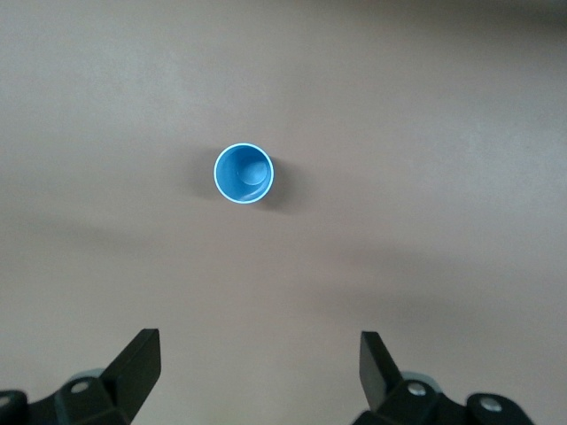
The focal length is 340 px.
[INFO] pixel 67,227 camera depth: 0.572 meters
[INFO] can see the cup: yep
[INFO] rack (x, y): rack not found
